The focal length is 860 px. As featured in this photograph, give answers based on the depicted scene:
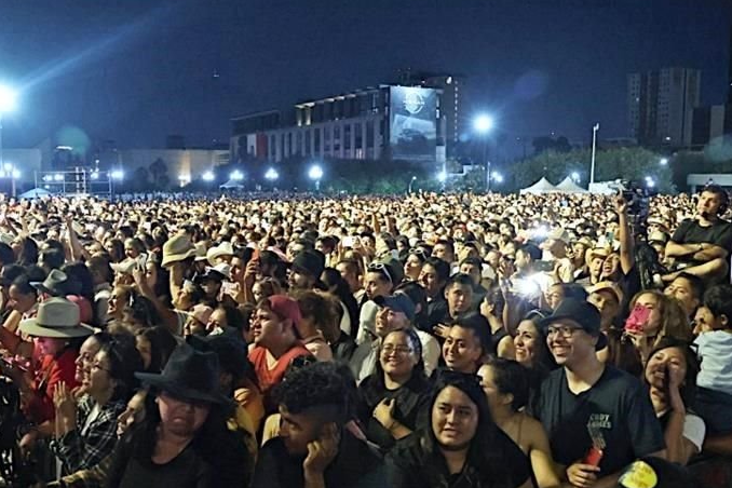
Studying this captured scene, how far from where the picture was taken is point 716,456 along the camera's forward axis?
463cm

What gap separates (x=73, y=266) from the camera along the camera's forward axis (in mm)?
7913

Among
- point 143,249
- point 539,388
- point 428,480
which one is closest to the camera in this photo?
point 428,480

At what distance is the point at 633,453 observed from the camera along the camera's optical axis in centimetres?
412

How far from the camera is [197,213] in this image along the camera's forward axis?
80.8 feet

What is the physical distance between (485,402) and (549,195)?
134ft

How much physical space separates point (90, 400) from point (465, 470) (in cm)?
210

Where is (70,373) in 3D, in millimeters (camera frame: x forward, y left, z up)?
(5325, 1868, -816)

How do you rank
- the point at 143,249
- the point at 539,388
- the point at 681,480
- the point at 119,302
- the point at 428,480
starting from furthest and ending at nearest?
the point at 143,249, the point at 119,302, the point at 539,388, the point at 428,480, the point at 681,480

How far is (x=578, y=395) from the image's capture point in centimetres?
434

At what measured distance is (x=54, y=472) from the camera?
437 cm

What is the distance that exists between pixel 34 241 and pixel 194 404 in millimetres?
8341

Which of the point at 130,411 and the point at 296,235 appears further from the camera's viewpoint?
the point at 296,235

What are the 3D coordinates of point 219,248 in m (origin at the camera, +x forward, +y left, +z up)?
(10.76, 1.84, -0.06)

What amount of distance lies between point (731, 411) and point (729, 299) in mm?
804

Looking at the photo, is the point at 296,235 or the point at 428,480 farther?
the point at 296,235

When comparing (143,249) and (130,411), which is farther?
(143,249)

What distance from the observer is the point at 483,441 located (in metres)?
3.74

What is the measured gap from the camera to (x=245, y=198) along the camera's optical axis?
55.1 meters

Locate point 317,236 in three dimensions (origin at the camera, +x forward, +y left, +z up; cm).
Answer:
(1332, 75, 11)

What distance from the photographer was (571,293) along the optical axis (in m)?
6.52

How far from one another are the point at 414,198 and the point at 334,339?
31.4m

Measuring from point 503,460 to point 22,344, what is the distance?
4.19 meters
